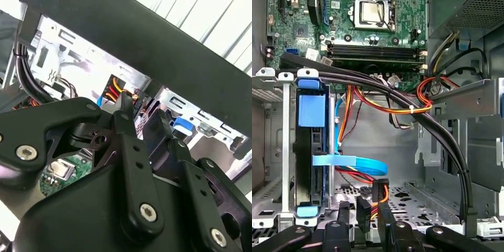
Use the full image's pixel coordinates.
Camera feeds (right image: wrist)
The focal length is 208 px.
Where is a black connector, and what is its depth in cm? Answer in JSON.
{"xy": [362, 212], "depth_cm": 15.9}
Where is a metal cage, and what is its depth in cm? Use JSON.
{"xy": [286, 152], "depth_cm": 17.3}
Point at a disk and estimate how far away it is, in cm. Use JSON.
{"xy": [311, 158], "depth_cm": 17.6}
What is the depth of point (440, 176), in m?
0.288
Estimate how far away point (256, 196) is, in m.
0.218
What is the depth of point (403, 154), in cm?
34.3
